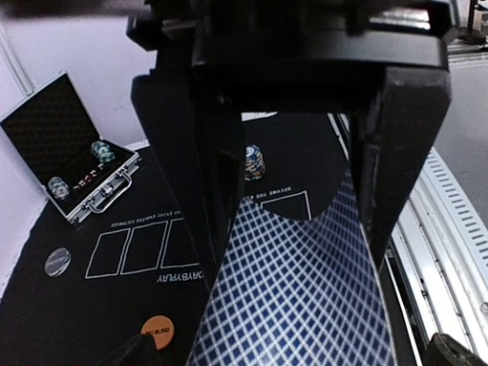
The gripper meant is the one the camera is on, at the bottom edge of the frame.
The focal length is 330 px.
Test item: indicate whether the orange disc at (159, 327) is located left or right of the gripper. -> left
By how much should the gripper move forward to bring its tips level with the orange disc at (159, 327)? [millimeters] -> approximately 193 mm
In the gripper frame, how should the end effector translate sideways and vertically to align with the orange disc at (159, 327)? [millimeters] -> left 169 mm, down 224 mm
